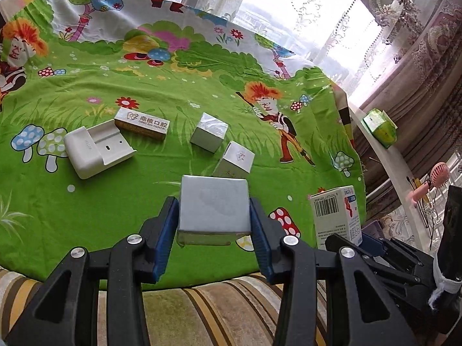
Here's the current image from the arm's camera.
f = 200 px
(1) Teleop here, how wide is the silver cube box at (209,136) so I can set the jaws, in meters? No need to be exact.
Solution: Somewhere near 0.04m.
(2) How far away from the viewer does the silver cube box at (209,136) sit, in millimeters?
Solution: It's roughly 285mm from the lens.
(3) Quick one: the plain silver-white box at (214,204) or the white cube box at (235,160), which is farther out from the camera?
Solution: My answer is the white cube box.
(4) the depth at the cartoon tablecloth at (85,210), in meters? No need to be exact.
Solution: Maybe 0.17m.
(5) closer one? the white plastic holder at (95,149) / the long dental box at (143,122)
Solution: Pretty sure it's the white plastic holder.
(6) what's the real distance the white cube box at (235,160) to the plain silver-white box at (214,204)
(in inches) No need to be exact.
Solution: About 6in apart.
